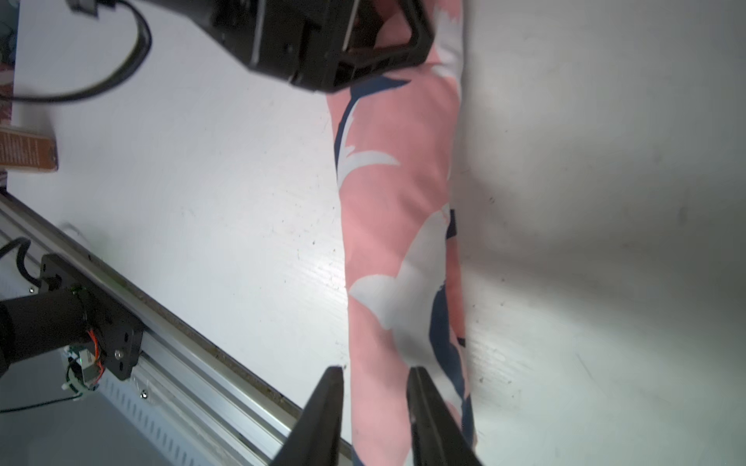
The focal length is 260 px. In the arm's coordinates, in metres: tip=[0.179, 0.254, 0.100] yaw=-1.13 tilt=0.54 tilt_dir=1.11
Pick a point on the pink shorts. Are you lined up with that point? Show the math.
Pink shorts: pixel (396, 226)
Where the gripper would land: (389, 354)
Offset right in the picture ≈ 0.000 m
Offset up in the picture ≈ 0.052 m
Picture right, in the arm's axes = (cos(yaw), sin(yaw)) = (cos(-1.13), sin(-1.13)) = (0.427, -0.904)
Picture up, in the arm's axes = (-sin(yaw), cos(yaw)) = (0.904, 0.427)
Move = offset right · picture right + offset up · picture up = 0.000 · (0.427, -0.904) + 0.052 · (0.904, 0.427) = (0.047, 0.022) m
New position = tip + move = (0.179, 0.254) + (0.047, 0.022) = (0.226, 0.276) m
Distance to move = √(0.047² + 0.022²) = 0.052 m
Lined up (within 0.02 m)? 0.052 ≥ 0.02, so no
